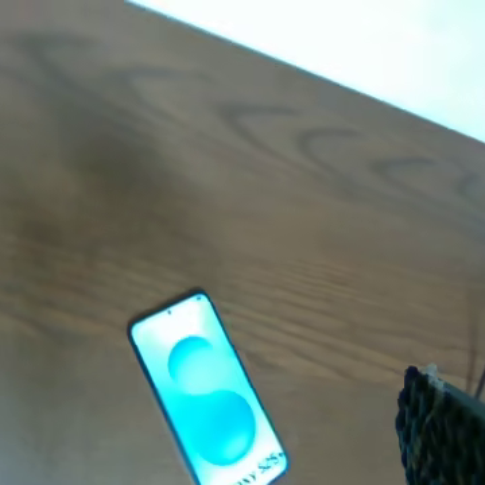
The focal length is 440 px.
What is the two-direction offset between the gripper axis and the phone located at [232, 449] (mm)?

Right 31 mm; down 216 mm

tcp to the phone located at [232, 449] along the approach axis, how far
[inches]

Approx. 6.3 in

